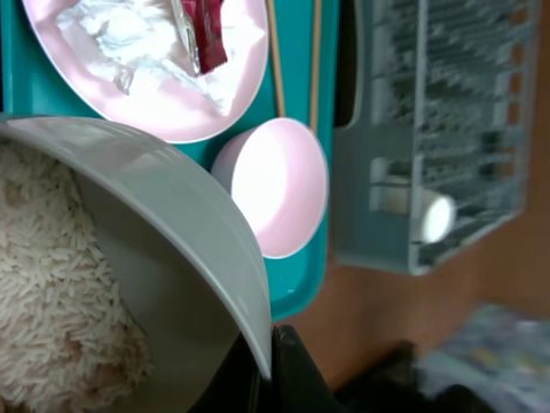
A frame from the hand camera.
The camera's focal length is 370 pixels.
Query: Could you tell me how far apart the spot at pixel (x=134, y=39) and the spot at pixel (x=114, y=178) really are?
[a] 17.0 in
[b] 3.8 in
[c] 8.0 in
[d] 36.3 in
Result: c
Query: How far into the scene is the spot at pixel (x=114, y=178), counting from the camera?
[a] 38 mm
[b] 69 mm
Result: b
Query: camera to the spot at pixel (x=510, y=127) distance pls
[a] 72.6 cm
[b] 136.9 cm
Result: a
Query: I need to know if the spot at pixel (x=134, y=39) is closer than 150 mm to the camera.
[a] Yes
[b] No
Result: b
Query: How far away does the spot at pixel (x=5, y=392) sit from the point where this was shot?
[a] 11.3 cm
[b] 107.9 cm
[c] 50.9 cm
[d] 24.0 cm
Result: a
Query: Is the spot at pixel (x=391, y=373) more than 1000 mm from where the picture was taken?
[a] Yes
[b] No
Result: b
